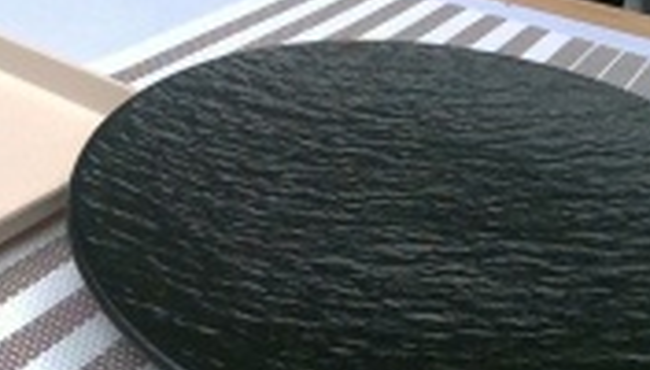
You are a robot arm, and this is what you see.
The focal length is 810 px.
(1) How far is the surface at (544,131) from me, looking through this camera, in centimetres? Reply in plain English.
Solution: Its depth is about 28.9 cm.
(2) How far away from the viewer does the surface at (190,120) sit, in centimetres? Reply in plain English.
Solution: It's roughly 26.7 cm from the lens.
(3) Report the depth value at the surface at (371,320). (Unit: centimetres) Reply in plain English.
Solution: Around 20.5 cm.
